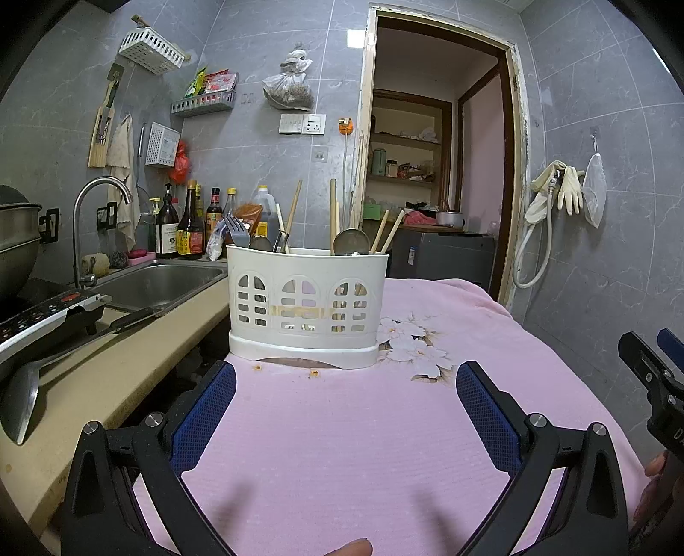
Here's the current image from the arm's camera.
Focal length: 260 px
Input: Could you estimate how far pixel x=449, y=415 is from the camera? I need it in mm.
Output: 214 millimetres
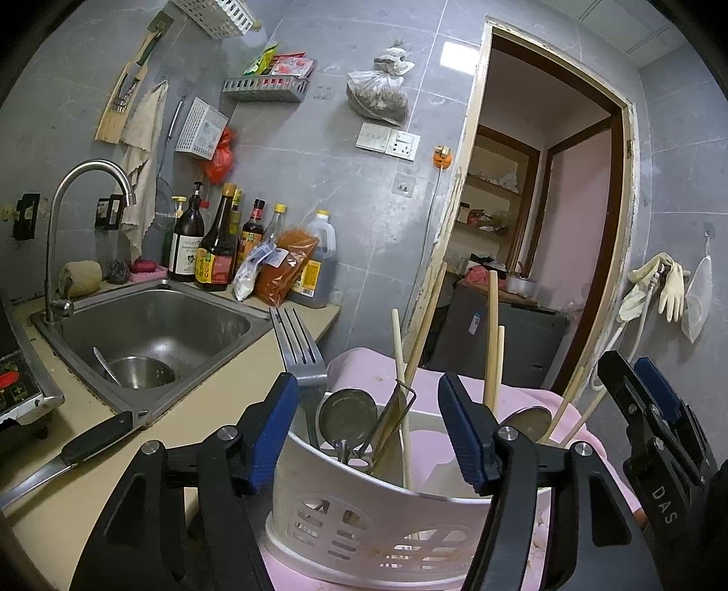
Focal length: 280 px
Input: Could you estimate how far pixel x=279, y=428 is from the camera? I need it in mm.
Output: 88 millimetres
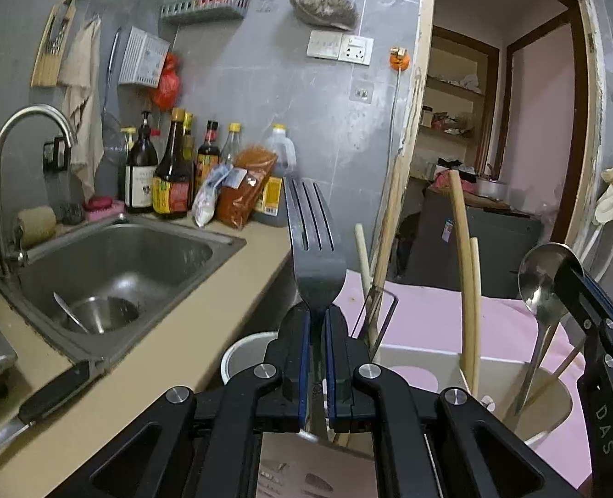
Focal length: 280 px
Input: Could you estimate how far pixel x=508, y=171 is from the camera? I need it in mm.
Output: 1432 millimetres
